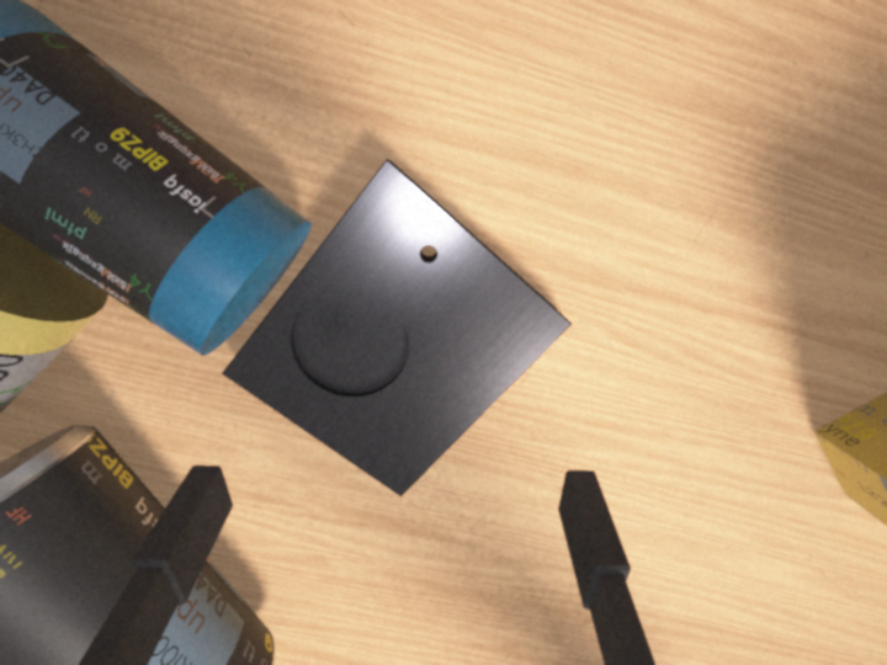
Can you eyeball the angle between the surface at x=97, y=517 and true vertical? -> 12°
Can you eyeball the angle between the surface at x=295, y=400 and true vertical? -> 90°
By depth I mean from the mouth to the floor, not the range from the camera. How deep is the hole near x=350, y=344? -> 3 millimeters
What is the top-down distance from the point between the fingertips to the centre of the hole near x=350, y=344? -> 24 millimeters
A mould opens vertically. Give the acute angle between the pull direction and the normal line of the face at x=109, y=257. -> 14°
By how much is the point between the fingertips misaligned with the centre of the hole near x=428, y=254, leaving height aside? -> 44 millimeters
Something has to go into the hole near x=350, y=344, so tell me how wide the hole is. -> 39 millimeters
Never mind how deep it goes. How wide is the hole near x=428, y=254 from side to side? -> 6 millimeters
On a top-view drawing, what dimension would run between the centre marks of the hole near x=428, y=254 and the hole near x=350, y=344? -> 40 millimeters
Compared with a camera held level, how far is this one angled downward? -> 71°
